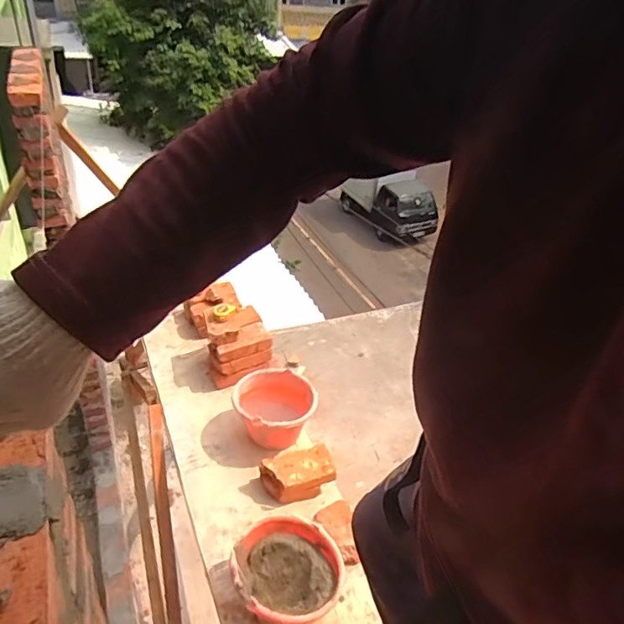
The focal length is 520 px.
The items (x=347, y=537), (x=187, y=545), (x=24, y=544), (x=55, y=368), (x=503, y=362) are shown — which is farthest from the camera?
(x=187, y=545)

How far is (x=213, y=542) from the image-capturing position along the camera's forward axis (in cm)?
134.5

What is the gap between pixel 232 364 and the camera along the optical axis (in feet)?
5.74

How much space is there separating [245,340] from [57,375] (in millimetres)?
1432

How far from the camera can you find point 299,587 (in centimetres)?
118.0

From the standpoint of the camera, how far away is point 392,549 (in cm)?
69.2

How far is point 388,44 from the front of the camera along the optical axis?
30.9cm

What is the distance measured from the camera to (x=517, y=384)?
247mm

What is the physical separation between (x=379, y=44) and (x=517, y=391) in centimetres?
21.5

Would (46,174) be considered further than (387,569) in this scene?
Yes

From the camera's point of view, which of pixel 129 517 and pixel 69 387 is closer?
pixel 69 387

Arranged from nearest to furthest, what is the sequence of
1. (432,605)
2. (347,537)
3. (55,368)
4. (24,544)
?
(55,368) < (432,605) < (24,544) < (347,537)

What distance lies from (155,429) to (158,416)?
0.259ft

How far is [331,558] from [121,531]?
166.7 cm

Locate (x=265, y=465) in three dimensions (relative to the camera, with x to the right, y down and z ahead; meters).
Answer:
(-0.127, 0.418, 1.419)

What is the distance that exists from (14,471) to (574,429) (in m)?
0.55

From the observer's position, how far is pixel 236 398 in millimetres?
1566

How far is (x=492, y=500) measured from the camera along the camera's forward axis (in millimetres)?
264

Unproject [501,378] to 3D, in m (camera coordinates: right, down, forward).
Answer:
(0.093, 0.033, 0.255)

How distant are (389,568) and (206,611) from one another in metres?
2.00

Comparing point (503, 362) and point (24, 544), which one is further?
point (24, 544)

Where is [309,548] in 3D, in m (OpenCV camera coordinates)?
(-0.005, 0.556, 1.224)

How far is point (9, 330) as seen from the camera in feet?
1.01
